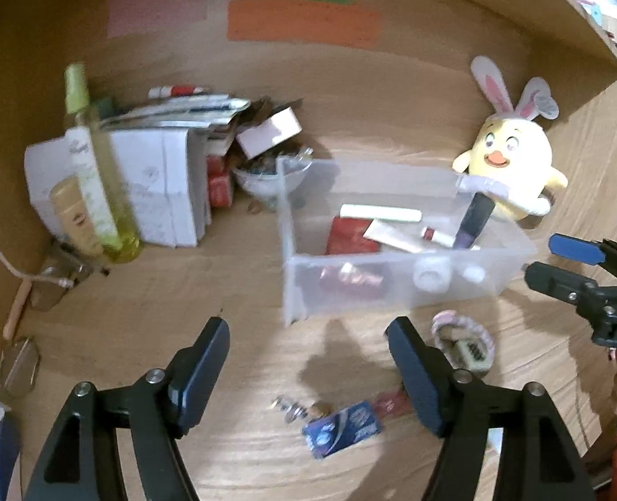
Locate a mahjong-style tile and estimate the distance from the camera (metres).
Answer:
(470, 351), 0.189 metres

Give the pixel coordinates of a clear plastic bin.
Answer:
(301, 239)

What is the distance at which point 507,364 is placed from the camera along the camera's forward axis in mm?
195

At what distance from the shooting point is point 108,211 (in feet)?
0.712

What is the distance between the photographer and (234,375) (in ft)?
0.614

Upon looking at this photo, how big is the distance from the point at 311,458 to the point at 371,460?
4.1 cm

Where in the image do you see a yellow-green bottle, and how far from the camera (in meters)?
(96,172), 0.189 meters

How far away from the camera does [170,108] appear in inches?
9.41

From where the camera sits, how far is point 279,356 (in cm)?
20.4

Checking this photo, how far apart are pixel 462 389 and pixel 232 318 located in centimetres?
19.7

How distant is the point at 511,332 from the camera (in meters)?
0.222

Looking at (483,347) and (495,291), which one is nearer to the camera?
(483,347)

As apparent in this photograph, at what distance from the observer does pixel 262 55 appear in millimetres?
295

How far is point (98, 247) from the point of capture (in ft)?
0.788

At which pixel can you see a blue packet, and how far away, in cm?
(341, 429), 15.4 cm

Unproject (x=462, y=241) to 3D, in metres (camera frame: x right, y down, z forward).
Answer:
(0.172, -0.010, 0.270)

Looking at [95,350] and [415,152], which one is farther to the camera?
[415,152]

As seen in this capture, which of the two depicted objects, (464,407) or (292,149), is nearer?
(464,407)

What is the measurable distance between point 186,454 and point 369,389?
0.144m

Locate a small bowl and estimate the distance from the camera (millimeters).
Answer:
(265, 177), 307 millimeters

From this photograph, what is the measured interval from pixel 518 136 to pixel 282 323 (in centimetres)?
41.6

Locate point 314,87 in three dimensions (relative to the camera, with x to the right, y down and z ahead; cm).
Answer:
(0.8, -22.9, 33.6)
